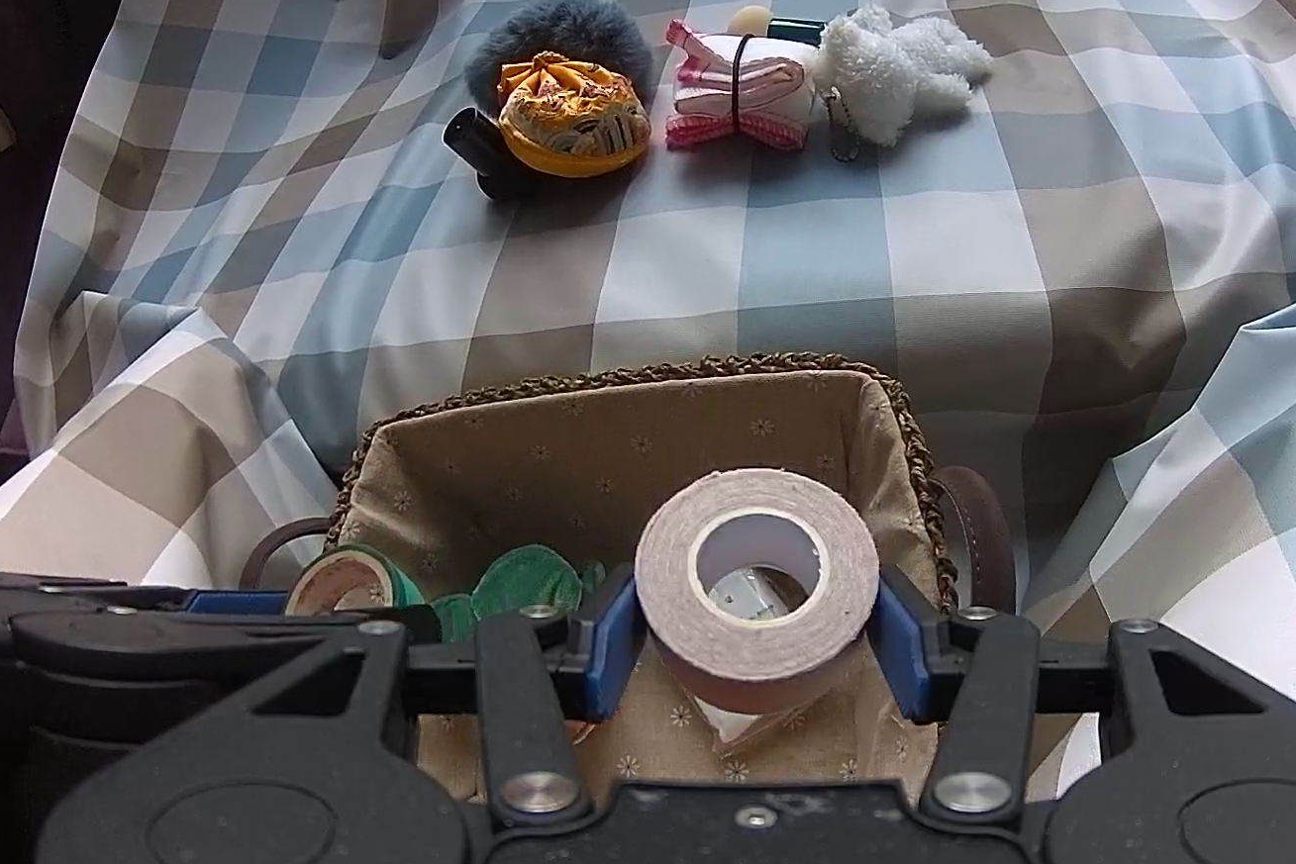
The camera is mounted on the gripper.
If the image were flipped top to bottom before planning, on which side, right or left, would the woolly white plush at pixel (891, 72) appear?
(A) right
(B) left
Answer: A
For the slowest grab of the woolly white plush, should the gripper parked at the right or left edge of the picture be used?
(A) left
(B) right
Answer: A
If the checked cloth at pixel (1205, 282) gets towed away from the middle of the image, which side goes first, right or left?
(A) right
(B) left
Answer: A
